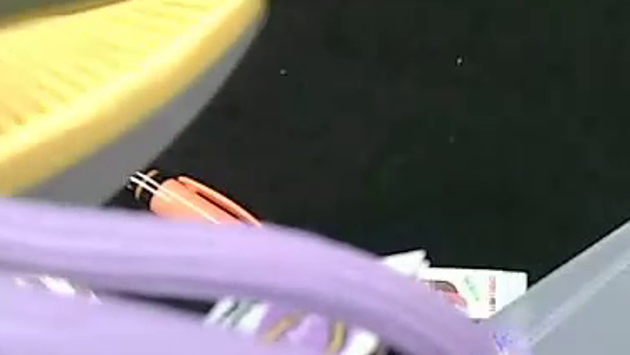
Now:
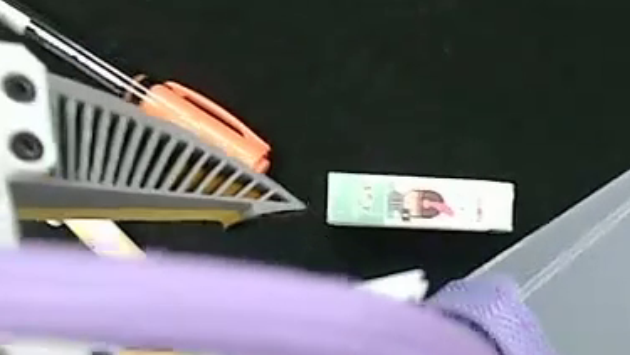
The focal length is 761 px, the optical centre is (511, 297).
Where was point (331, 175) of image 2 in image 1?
hidden
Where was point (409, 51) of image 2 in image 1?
[421, 149]
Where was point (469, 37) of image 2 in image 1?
[480, 135]
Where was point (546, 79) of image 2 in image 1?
[557, 174]
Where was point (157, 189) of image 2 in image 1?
hidden
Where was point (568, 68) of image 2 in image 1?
[578, 162]
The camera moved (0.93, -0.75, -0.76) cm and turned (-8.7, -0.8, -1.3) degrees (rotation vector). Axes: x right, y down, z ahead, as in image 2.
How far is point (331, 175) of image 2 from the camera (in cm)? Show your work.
Same point in image 1: hidden, so can't triangulate
Depth ≈ 25.6 cm
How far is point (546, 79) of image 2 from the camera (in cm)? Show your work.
Same point in image 1: (557, 174)
Lens distortion: small
Corrected for the turn = (557, 174) rotated by (8.7, 0.8, 1.3) degrees = (574, 53)
Parallax in x = 574 - 546 = 28 px
Pixels from centre = 574 - 511 = 63 px
Depth = (focal length · move right - pixels from centre · move ahead) / parallax = (761 · 0.93 - 63 · (-0.76)) / 28 = (707.73 - (-47.88)) / 28 = 755.61 / 28 = 27.0 cm
